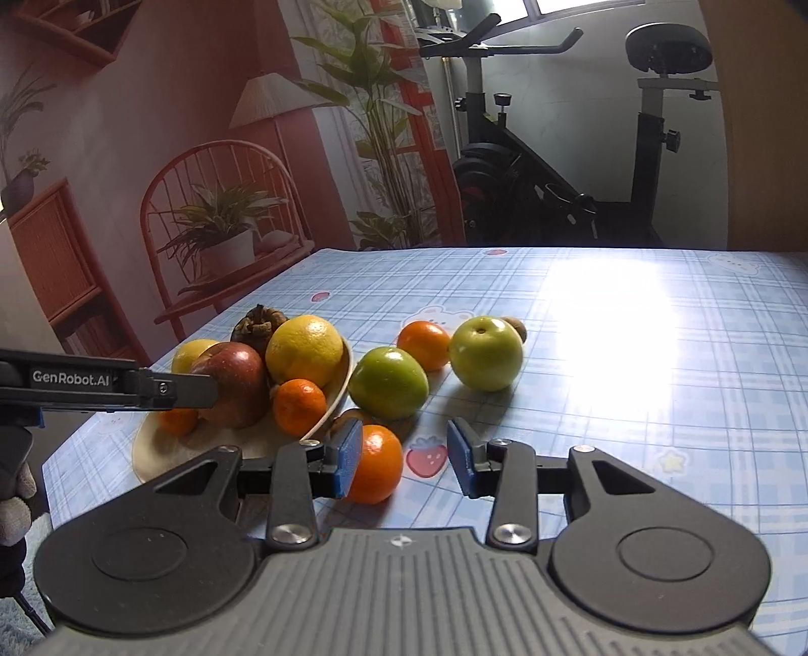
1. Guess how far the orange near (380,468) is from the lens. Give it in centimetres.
17.2
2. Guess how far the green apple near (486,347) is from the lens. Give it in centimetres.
21.4
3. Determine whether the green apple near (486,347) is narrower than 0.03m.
nope
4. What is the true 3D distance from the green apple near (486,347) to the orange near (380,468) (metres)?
0.091
